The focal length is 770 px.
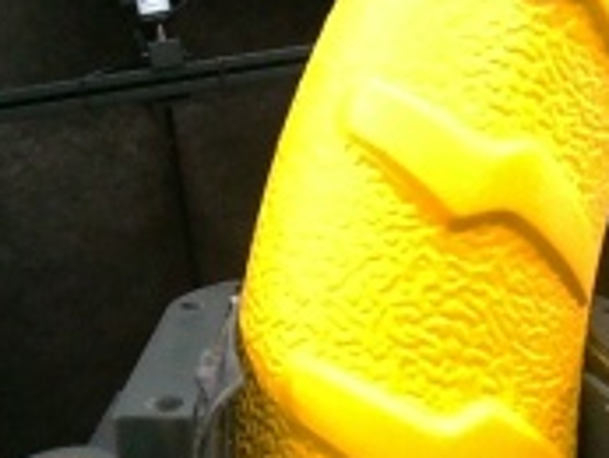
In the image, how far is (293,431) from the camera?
79 mm

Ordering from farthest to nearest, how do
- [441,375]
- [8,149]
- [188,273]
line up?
[188,273] > [8,149] > [441,375]

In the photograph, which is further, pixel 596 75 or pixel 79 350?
pixel 79 350

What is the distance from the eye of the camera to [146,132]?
1146 millimetres

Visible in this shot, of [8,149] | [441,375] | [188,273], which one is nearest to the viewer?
[441,375]

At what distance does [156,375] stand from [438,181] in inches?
1.44

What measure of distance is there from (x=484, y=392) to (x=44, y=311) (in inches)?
44.78

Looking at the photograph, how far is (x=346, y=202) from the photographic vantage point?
0.260 feet

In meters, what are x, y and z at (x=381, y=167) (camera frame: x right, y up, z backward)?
(0.008, 0.006, -0.078)

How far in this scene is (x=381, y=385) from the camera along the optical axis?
7.7 centimetres

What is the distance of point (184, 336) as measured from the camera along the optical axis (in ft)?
0.30

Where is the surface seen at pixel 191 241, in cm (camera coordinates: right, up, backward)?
(-17.2, -2.1, -118.9)

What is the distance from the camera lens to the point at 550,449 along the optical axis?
7.9 centimetres

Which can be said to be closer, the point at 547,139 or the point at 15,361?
the point at 547,139

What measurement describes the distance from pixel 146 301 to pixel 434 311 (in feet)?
3.72

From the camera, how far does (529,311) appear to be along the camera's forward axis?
0.08 m

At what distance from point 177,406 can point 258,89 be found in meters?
1.12

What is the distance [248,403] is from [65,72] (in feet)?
3.49

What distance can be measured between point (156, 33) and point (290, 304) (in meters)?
1.02

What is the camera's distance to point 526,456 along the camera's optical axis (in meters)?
0.08

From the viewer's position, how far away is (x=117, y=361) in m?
1.18

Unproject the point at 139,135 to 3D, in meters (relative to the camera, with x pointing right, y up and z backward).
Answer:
(-0.240, 0.134, -1.143)
